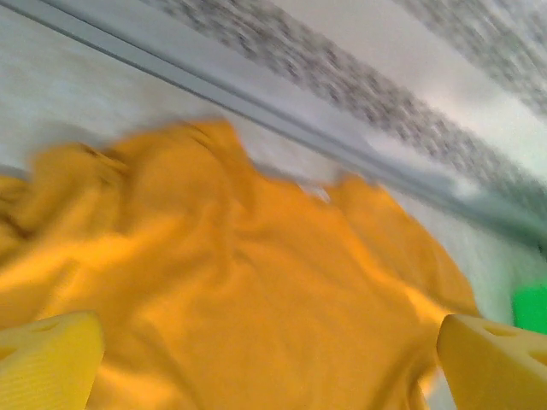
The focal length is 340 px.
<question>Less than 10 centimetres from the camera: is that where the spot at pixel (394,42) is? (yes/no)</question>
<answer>No</answer>
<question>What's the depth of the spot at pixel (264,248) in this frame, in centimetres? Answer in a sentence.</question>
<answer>The distance from the camera to the spot at pixel (264,248) is 34.9 centimetres.</answer>
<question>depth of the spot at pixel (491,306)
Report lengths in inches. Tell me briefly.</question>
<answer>The spot at pixel (491,306) sits 20.9 inches from the camera.</answer>
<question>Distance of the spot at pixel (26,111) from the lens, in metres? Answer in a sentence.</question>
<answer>The distance between the lens and the spot at pixel (26,111) is 0.273 metres.</answer>
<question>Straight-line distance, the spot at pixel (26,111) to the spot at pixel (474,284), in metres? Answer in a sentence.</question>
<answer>The straight-line distance between the spot at pixel (26,111) and the spot at pixel (474,284) is 0.614 metres.</answer>
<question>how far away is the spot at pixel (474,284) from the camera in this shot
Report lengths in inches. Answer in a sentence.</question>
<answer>The range from the camera to the spot at pixel (474,284) is 20.6 inches.</answer>
